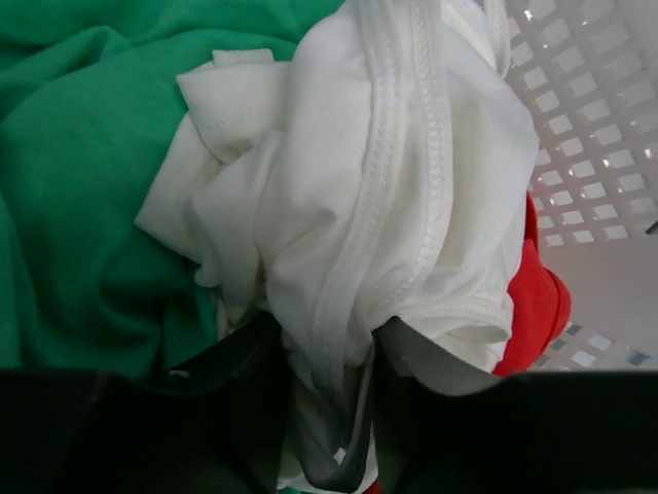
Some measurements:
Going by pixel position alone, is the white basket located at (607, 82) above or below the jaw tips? Above
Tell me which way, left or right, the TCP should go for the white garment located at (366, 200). Right
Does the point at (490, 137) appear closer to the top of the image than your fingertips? Yes
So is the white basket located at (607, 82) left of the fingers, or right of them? Right
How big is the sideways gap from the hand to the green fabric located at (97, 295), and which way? Left: 63 millimeters
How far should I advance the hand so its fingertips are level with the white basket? Roughly 75 millimeters
